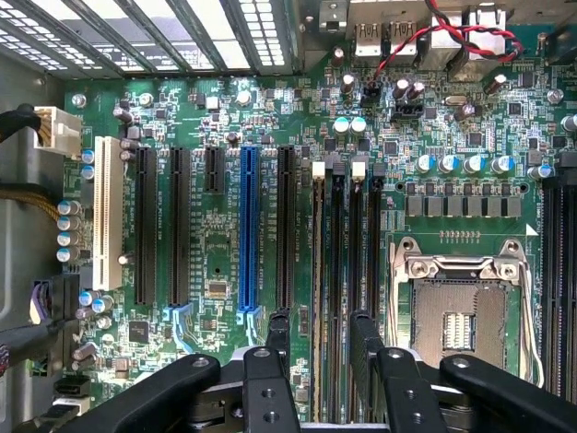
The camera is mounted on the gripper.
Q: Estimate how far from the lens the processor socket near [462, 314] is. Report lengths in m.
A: 0.20 metres
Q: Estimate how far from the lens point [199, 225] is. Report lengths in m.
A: 0.21 metres
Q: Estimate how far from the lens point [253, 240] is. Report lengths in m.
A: 0.20 metres
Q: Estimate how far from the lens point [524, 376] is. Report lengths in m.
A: 0.19 metres
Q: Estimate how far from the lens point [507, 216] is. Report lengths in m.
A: 0.19 metres
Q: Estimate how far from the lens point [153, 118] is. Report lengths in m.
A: 0.21 metres
